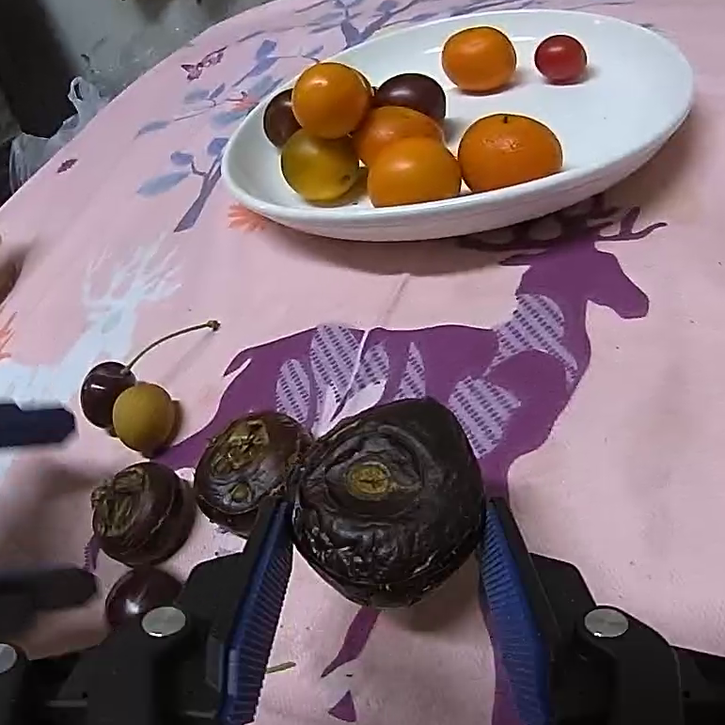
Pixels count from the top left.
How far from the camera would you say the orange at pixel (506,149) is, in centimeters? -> Approximately 21.4 centimeters.
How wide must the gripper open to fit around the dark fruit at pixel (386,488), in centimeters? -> About 4.2 centimeters.
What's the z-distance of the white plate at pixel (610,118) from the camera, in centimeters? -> That's 26.4 centimeters.
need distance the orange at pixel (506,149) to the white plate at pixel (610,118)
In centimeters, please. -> About 9.5 centimeters.
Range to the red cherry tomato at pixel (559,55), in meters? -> Depth: 0.290 meters.
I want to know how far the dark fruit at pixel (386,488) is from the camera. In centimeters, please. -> It's 11.6 centimeters away.
